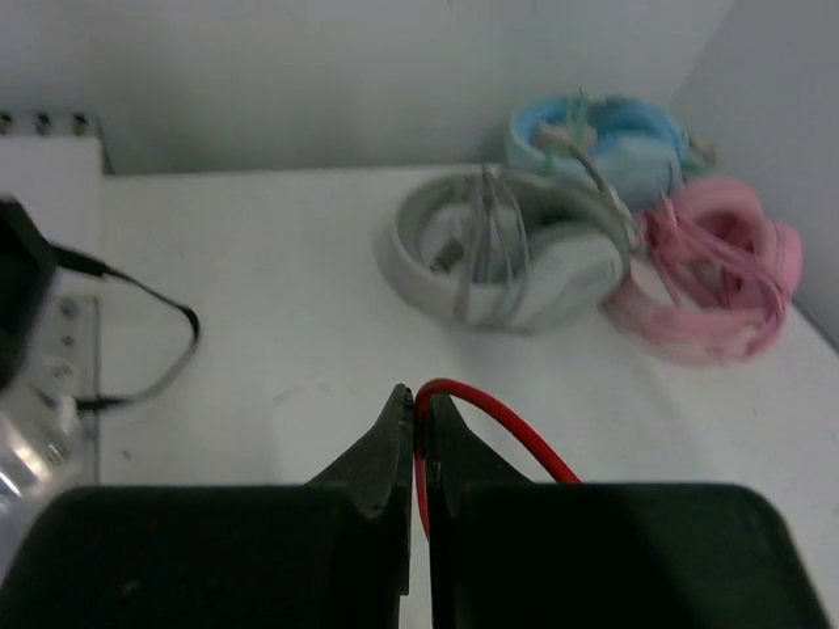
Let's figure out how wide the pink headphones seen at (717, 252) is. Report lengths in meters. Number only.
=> 0.146
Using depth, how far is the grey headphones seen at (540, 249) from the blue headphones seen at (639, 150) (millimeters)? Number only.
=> 219
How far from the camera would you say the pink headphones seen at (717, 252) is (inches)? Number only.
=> 19.5
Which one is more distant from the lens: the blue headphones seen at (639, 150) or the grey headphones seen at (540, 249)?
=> blue headphones
